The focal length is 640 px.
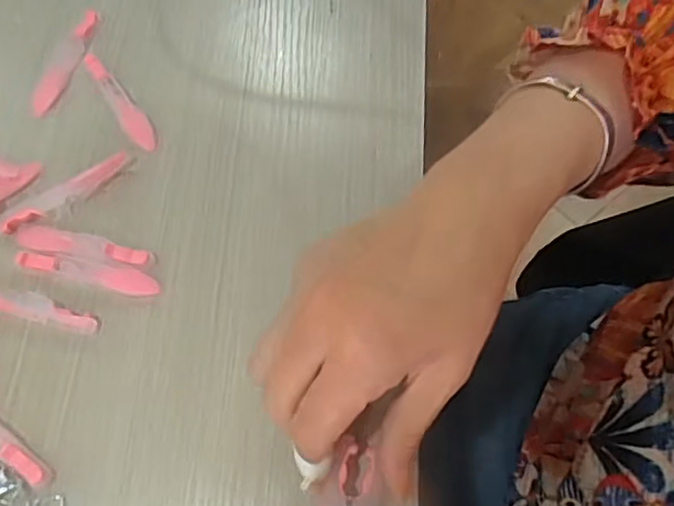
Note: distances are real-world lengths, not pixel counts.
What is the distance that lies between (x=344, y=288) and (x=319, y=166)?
13.2 cm

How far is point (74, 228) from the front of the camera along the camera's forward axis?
0.34m

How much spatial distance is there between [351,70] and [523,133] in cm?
13.3

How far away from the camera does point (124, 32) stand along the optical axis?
40.1 centimetres

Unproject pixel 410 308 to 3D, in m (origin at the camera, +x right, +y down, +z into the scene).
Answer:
(0.027, 0.021, 0.238)

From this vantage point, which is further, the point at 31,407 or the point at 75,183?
the point at 75,183

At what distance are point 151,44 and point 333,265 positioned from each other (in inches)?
8.95

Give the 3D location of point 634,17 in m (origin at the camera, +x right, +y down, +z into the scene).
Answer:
(0.139, -0.110, 0.308)

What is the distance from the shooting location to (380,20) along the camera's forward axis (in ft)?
1.29

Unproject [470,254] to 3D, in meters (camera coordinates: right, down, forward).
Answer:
(0.052, 0.001, 0.250)

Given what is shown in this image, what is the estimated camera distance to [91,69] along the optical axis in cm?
38.3

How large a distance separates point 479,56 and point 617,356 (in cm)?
104.1

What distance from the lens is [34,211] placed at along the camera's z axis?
340 millimetres

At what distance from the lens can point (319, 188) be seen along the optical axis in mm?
353

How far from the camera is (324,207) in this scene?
34.7 cm

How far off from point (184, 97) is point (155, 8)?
8.2 cm

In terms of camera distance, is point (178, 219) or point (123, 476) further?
point (178, 219)

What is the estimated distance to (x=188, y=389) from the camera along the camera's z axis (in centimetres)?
30.8

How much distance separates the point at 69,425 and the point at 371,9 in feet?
0.96

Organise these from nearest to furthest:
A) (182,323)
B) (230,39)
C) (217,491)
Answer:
1. (217,491)
2. (182,323)
3. (230,39)

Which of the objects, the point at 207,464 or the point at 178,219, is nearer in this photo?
the point at 207,464

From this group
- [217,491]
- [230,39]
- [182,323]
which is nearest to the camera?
[217,491]

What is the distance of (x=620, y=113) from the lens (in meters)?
0.29
